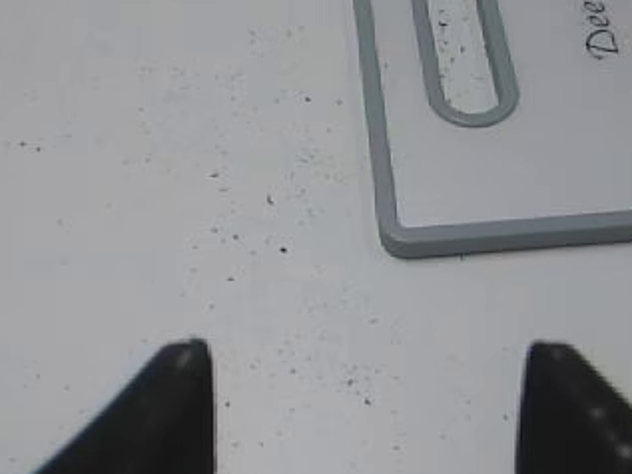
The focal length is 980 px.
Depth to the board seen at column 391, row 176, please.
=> It's about 0.404m away.
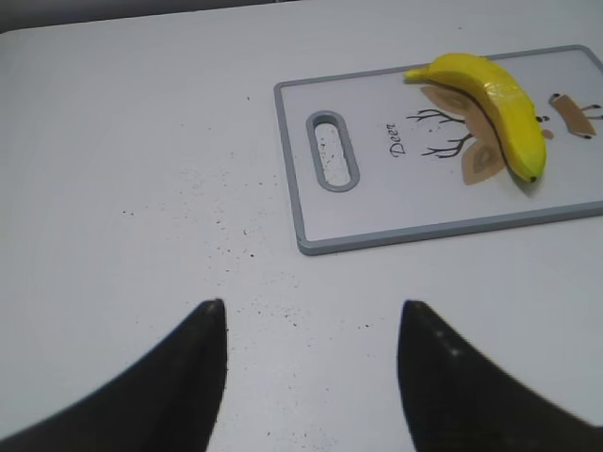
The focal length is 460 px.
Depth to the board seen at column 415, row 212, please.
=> It's about 0.403m away.
